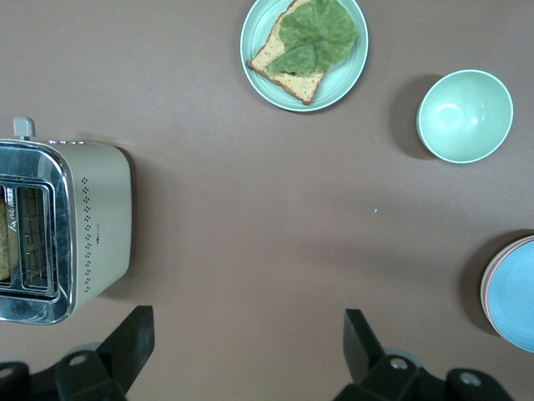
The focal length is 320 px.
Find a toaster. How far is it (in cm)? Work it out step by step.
Pixel: (65, 191)
Edge pixels: (65, 141), (65, 318)
Size in the image = 318 − 141 = 177 px
Real size ≈ 24.7 cm
Distance from the camera = focal length × real size ÷ size in the image = 320 × 24.7 ÷ 177 = 44.7 cm
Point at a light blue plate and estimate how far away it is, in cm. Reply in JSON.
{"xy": [340, 79], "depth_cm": 52.2}
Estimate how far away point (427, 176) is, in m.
0.543
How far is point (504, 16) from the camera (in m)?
0.495
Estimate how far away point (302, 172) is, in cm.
55.7
